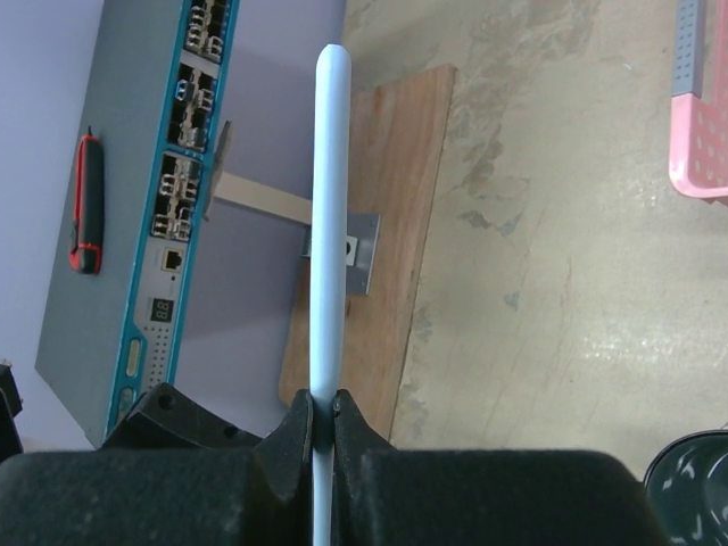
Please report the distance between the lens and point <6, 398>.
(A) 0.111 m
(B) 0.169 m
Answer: (B) 0.169 m
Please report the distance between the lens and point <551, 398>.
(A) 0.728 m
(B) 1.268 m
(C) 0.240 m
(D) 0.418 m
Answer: (D) 0.418 m
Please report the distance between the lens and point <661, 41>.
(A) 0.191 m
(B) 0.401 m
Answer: (B) 0.401 m
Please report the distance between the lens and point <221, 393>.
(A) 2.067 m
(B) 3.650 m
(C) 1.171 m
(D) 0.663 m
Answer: (D) 0.663 m
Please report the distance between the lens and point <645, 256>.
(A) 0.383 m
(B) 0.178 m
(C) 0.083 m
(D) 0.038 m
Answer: (A) 0.383 m
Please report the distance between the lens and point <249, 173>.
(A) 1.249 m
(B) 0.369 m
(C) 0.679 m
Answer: (C) 0.679 m
